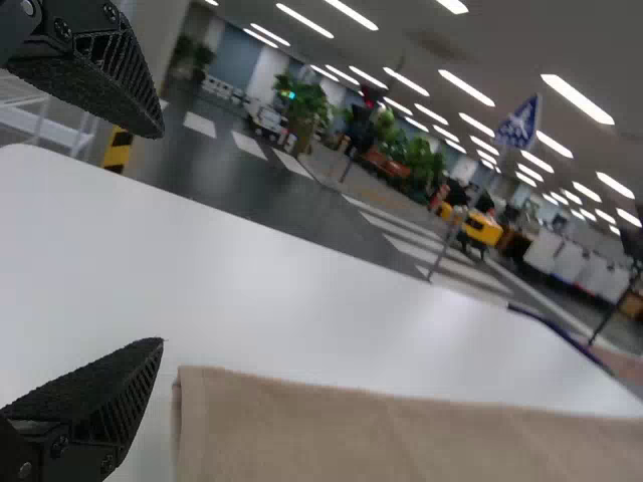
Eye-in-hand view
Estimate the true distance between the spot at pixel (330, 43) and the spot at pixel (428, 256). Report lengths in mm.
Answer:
4475 millimetres
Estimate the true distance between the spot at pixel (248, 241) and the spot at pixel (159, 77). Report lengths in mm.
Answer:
1947 millimetres
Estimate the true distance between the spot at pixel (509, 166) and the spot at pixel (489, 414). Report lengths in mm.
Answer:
8110 millimetres
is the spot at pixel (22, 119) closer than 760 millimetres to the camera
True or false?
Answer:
false
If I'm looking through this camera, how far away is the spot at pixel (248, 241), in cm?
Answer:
64.2 centimetres
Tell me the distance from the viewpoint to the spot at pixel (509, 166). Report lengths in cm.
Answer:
760.3 centimetres
